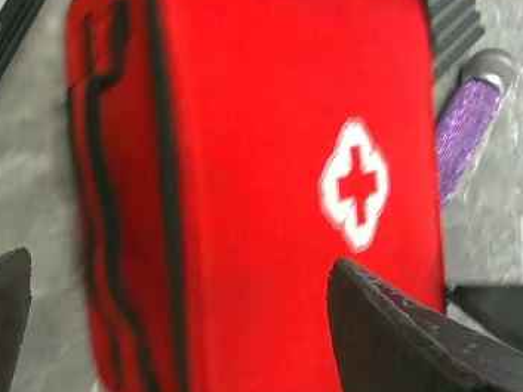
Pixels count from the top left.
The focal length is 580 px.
The spot at pixel (236, 333) and the spot at pixel (351, 239): which is further from the camera? Reply in plain English.
The spot at pixel (351, 239) is more distant.
what is distance of the black carry strap at (107, 179) to the camera
A rough figure will do. Reply in plain English.
Roughly 27 cm from the viewpoint.
what's the real distance the black carry strap at (107, 179) to the spot at pixel (214, 52)
A rough figure will do. Reply in plain English.
8 cm
What's the distance to the spot at pixel (214, 52) from the camera position? A rough figure will do. Reply in plain English.
It's roughly 24 cm from the lens.
